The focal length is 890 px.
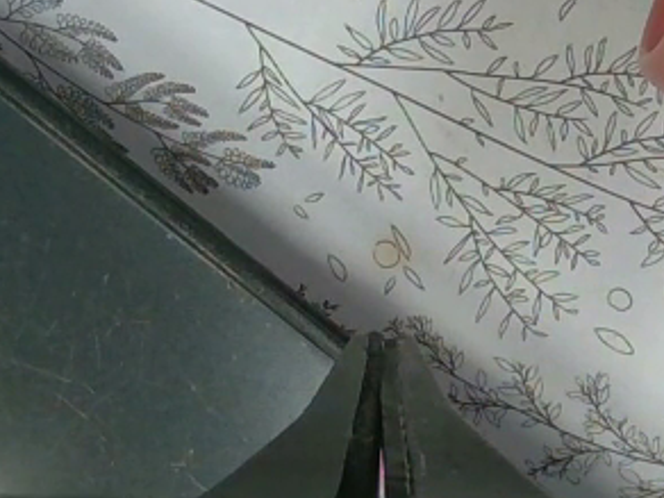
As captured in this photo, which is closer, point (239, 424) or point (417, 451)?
point (417, 451)

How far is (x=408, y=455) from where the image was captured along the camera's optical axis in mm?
91

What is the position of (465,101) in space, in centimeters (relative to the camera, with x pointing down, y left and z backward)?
(-3.8, -3.4, -22.7)

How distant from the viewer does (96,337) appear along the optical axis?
0.260 m

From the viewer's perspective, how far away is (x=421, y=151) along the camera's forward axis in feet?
0.759

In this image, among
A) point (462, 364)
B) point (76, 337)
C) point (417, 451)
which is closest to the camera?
point (417, 451)

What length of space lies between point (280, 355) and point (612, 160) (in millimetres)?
104

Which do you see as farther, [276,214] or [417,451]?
[276,214]

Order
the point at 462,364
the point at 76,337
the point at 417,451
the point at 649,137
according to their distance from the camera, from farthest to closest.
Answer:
1. the point at 76,337
2. the point at 462,364
3. the point at 649,137
4. the point at 417,451

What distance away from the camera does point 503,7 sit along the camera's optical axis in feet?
0.722

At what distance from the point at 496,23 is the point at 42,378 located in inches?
6.46

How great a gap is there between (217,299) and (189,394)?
0.098ft

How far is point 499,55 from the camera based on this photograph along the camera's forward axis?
22.3cm

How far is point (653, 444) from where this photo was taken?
23.3cm

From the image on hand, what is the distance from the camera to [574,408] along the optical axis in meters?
0.235

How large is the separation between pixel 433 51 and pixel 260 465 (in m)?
0.157

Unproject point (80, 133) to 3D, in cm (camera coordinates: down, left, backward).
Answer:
(-2.9, 6.2, -22.4)

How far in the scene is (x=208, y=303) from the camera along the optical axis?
251 mm

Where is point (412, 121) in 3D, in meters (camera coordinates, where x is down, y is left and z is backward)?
(-0.033, -0.021, -0.230)

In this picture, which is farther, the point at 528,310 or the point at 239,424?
the point at 239,424

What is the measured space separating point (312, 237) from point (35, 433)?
10.5 cm

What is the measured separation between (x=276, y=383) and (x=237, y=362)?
1.2cm

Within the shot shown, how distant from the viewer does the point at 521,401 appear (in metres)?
0.238
